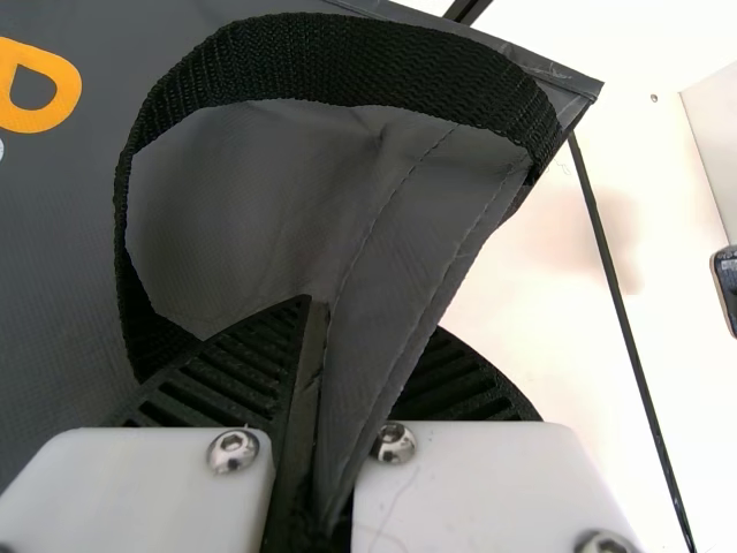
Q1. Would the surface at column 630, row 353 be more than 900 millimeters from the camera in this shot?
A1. no

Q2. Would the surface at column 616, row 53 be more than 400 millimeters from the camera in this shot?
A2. yes

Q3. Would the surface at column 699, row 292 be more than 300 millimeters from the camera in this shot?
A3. yes

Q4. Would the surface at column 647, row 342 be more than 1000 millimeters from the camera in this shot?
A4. no

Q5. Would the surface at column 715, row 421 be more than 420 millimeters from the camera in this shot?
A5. yes

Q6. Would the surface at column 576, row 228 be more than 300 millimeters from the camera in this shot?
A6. yes

